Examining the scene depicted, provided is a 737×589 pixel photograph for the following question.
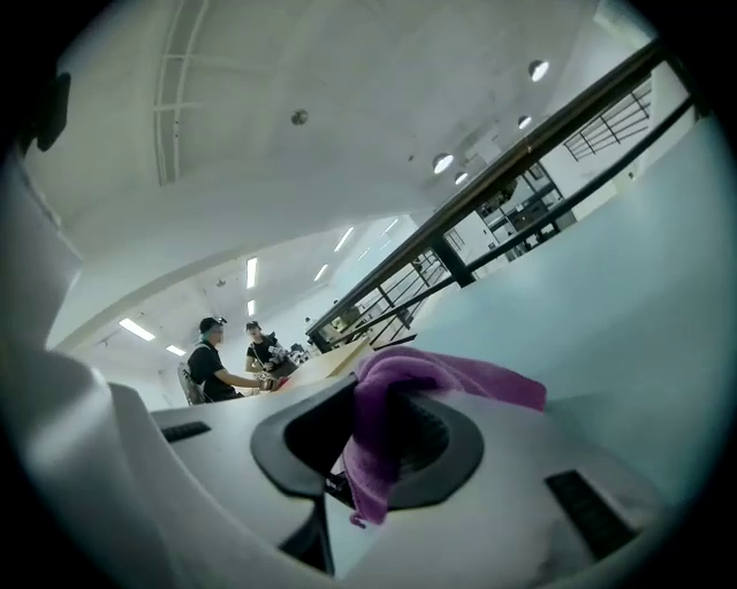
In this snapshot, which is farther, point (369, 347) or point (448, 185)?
point (448, 185)

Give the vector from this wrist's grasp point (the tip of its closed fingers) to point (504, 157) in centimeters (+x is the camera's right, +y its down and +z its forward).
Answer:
(41.3, -45.8, 25.3)

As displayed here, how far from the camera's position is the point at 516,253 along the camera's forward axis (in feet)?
17.36

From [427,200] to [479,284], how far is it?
6063mm

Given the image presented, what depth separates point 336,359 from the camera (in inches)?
36.49

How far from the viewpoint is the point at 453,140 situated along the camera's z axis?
3475 millimetres

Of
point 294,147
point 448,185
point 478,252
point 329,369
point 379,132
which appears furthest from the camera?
point 478,252

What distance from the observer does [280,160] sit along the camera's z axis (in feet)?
7.16

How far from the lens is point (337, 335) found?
1.80m

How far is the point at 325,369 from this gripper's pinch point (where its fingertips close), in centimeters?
88.5

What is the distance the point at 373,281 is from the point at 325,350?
1104mm

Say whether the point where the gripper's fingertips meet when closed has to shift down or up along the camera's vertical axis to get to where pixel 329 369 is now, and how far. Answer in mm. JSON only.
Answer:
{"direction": "down", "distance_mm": 333}

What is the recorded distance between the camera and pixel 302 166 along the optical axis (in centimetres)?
241.0

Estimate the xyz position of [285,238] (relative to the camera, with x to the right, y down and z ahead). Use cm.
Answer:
(-109.4, -70.3, 209.3)

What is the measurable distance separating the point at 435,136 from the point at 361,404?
16.860 ft

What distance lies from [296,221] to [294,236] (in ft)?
0.66

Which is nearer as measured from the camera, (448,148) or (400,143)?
(400,143)

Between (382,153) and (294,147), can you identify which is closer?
(294,147)

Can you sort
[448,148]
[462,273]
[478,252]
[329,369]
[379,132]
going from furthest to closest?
[478,252] > [448,148] > [379,132] > [329,369] > [462,273]

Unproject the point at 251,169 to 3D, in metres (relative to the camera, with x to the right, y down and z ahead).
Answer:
(-1.648, -1.730, 1.869)

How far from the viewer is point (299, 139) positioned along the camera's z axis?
205.5 cm

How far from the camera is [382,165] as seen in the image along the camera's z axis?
3339 millimetres

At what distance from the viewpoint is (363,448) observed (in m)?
0.09

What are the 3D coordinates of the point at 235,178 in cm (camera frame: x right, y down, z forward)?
(-175.2, -149.6, 171.0)

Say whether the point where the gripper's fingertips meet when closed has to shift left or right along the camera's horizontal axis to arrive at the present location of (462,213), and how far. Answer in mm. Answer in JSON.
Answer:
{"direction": "right", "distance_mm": 321}

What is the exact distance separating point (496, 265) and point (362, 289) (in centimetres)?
700.0

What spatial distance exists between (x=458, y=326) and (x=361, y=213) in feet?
9.98
